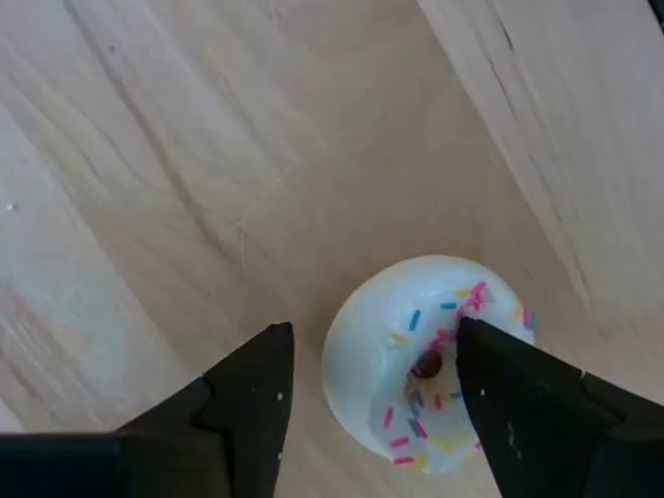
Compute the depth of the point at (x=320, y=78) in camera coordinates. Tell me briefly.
Roughly 113 mm from the viewpoint.
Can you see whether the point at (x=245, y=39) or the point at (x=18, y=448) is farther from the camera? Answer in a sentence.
My answer is the point at (x=245, y=39).
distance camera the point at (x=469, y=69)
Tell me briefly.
Estimated at 113 mm.
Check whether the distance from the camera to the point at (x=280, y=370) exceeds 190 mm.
No.
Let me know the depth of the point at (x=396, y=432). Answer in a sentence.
The point at (x=396, y=432) sits about 106 mm away.
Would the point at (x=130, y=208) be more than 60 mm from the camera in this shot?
Yes.
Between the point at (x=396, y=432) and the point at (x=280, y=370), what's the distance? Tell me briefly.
Close to 38 mm.
